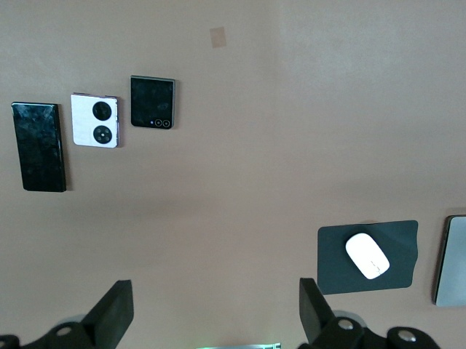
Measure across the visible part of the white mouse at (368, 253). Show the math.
True size ≈ 5.8 cm
Endpoints: (354, 264), (379, 246)
Size in pixels = sqrt((379 - 354)^2 + (264 - 246)^2) = 31 px
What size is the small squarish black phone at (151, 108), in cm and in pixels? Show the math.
True size ≈ 8.2 cm
Endpoints: (150, 127), (153, 78)
Size in pixels = sqrt((153 - 150)^2 + (127 - 78)^2) = 49 px
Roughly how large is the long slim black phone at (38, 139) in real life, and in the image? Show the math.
True size ≈ 15.8 cm
Endpoints: (34, 102), (44, 191)
Size in pixels = sqrt((44 - 34)^2 + (191 - 102)^2) = 90 px
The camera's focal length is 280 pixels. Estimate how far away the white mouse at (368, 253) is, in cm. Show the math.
Depth = focal length * true size / size in pixels = 280 * 5.8 / 31 = 52.4 cm
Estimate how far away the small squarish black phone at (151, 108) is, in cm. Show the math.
Depth = focal length * true size / size in pixels = 280 * 8.2 / 49 = 46.9 cm
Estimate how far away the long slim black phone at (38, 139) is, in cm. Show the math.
Depth = focal length * true size / size in pixels = 280 * 15.8 / 90 = 49.2 cm
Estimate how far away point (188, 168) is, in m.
0.517
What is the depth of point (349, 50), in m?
0.470
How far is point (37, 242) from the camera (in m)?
0.547
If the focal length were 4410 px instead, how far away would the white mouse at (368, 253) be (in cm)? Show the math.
Depth = focal length * true size / size in pixels = 4410 * 5.8 / 31 = 825.1 cm
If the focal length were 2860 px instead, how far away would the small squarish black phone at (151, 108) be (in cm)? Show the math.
Depth = focal length * true size / size in pixels = 2860 * 8.2 / 49 = 478.6 cm
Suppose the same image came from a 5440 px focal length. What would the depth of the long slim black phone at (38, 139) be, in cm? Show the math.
Depth = focal length * true size / size in pixels = 5440 * 15.8 / 90 = 955.0 cm
